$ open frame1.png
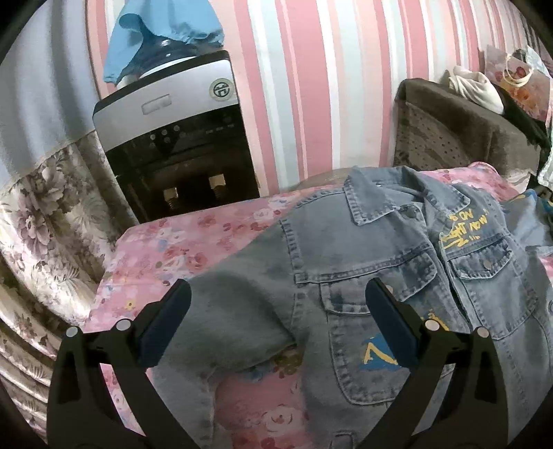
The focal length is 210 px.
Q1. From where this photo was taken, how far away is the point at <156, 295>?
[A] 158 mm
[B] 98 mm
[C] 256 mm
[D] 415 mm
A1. C

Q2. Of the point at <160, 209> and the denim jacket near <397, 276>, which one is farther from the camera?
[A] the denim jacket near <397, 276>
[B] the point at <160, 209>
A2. B

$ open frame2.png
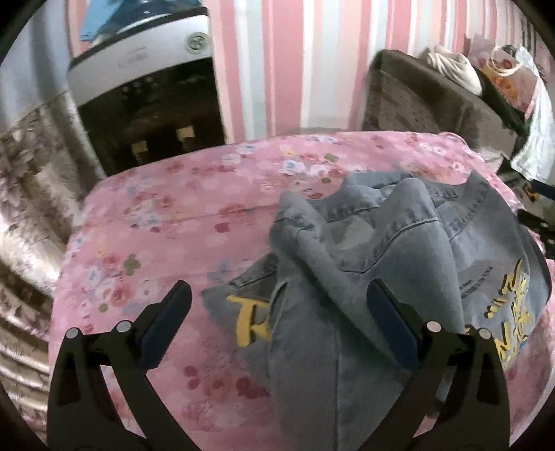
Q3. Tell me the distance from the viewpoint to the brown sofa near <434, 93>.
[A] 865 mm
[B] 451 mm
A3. B

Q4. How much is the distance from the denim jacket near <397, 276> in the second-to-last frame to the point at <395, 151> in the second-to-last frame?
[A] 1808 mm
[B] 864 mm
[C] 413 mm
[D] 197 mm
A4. B

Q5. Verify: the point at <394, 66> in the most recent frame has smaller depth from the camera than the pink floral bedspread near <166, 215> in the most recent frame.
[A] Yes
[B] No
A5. B

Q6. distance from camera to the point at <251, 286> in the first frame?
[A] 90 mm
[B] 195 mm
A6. B

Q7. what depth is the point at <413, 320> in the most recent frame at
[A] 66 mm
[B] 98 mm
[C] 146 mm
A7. A

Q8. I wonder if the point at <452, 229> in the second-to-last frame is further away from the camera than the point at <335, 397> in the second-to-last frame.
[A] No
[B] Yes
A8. B

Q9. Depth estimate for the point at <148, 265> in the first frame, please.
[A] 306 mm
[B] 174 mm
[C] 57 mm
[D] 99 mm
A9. A

